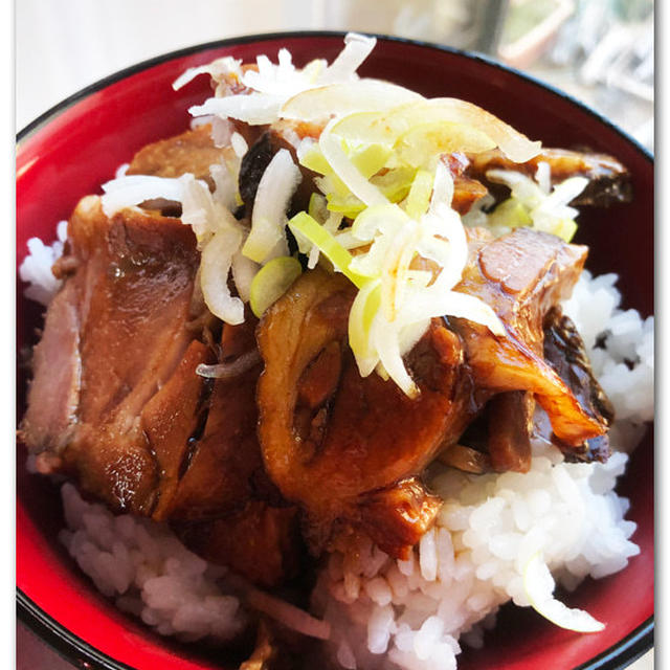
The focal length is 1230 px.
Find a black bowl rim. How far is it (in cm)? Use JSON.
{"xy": [85, 648], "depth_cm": 21.3}
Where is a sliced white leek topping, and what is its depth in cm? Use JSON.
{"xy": [272, 208], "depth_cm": 22.3}
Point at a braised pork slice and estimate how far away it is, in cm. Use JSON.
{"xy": [153, 395], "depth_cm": 23.6}
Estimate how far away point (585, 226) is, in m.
0.298
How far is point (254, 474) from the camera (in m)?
0.233
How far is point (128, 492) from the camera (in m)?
0.235
